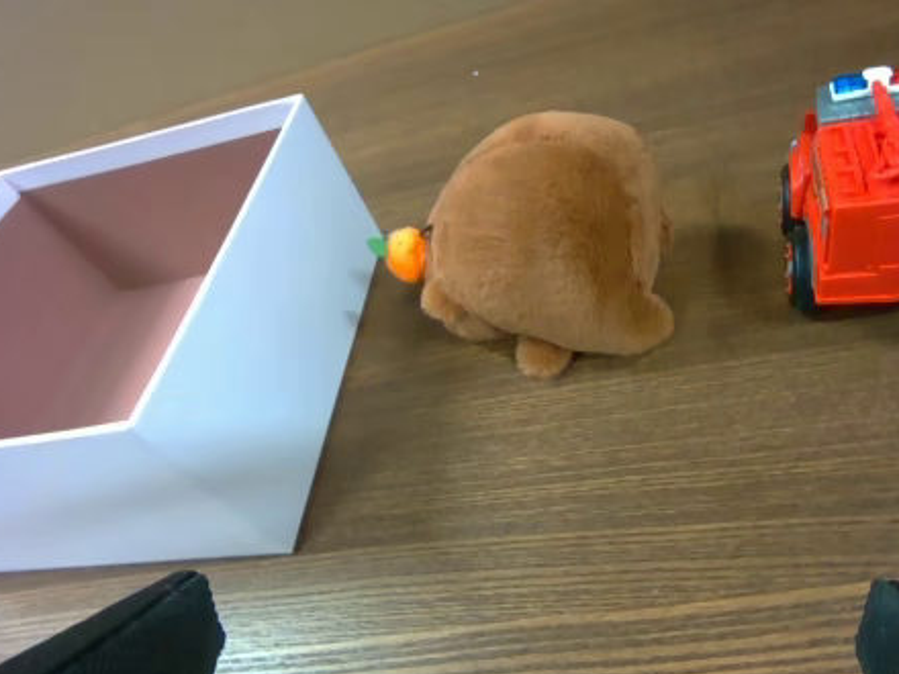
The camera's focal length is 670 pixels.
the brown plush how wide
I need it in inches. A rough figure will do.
4 in.
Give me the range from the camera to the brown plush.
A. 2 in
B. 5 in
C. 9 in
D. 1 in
C.
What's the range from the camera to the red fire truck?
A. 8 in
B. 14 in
A.
